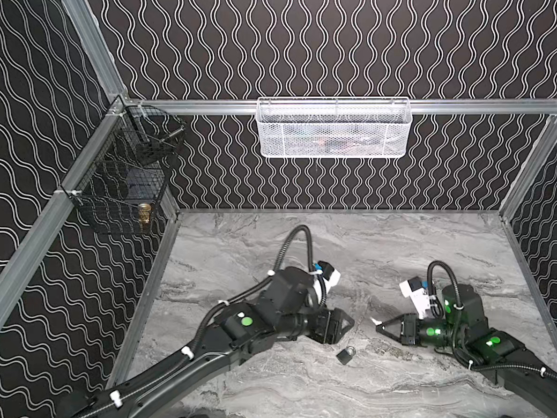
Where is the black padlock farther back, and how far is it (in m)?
(345, 356), 0.895 m
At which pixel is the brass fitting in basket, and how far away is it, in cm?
(144, 208), 82.6 cm
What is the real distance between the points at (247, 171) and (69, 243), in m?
0.55
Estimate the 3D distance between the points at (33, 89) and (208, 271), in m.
0.58
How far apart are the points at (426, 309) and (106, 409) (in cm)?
57.8
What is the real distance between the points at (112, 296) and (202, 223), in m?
0.39
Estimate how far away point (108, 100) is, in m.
0.91
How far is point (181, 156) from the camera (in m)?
1.10
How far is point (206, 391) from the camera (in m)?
0.85
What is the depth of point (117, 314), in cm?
93.1
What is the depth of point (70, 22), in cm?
76.7
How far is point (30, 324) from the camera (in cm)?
65.2
